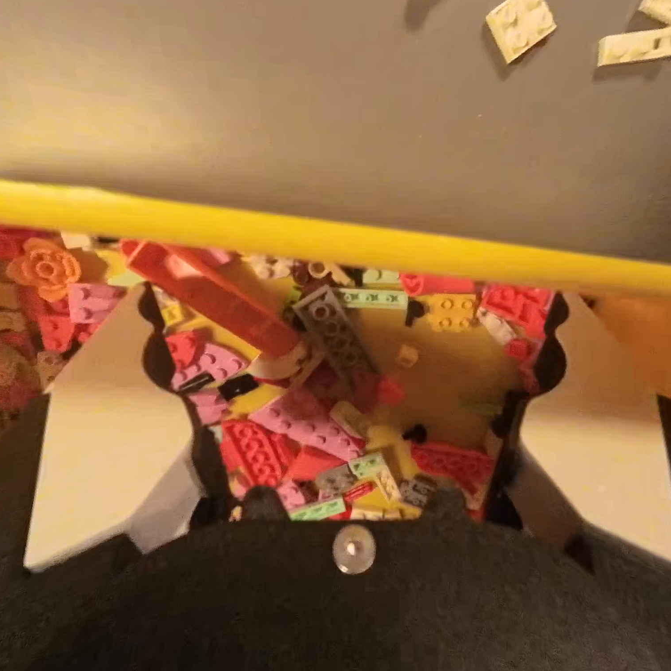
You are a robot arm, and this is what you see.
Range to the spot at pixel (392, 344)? Maybe 0.156 metres.
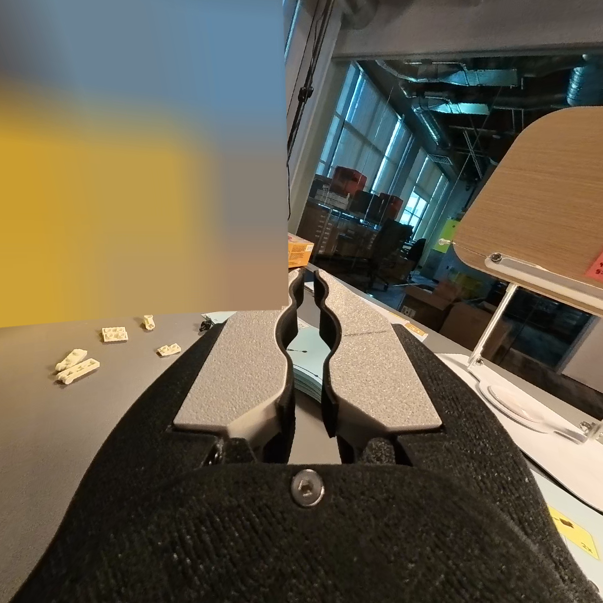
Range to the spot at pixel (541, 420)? Maybe 0.323 metres.
